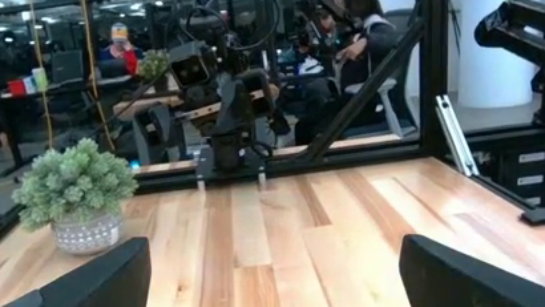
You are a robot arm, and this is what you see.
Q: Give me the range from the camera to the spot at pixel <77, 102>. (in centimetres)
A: Approximately 380 centimetres.
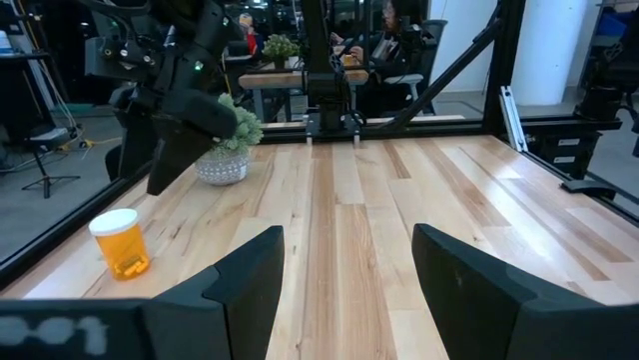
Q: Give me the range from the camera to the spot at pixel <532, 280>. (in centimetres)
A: Approximately 7 centimetres.
